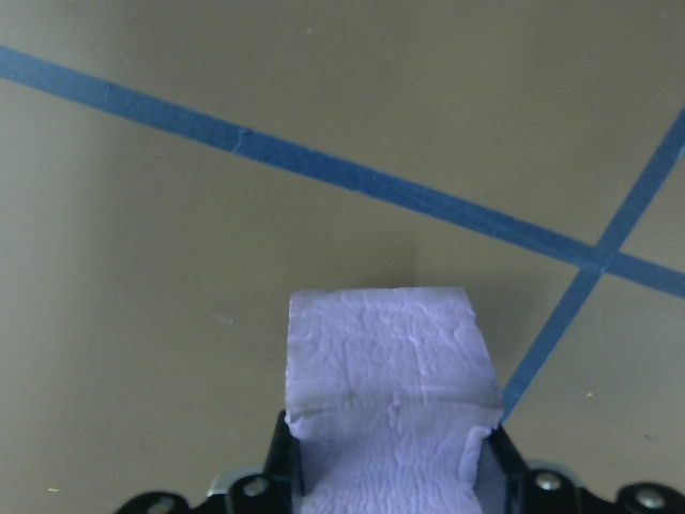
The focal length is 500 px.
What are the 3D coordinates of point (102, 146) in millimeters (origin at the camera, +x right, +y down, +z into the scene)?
(-84, -37, 169)

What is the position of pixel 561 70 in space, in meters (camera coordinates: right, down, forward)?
(0.069, -0.060, 0.161)

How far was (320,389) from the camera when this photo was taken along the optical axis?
0.137 meters

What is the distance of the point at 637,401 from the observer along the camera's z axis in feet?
0.742

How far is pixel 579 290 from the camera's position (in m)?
0.199

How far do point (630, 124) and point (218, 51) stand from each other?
0.140 meters

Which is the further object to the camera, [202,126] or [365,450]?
[202,126]

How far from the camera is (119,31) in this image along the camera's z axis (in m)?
0.153

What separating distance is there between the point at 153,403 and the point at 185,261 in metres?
0.074

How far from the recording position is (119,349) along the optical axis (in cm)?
20.7

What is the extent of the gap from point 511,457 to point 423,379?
3.0 cm

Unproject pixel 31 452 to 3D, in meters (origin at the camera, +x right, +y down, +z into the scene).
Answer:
(-0.149, 0.093, 0.231)

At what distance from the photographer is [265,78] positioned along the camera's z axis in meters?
0.160

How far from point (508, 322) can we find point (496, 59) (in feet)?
0.341

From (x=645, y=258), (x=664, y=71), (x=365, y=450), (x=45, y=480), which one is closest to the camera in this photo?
(x=365, y=450)

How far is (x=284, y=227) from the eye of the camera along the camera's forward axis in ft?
0.603

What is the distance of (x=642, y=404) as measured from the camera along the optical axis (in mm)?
227

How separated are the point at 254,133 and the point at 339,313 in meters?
0.067

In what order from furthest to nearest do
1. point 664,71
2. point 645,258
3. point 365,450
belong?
point 645,258 → point 664,71 → point 365,450

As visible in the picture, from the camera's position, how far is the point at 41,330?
0.201 meters

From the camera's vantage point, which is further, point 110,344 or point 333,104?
point 110,344

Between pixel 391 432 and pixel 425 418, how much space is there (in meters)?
0.010
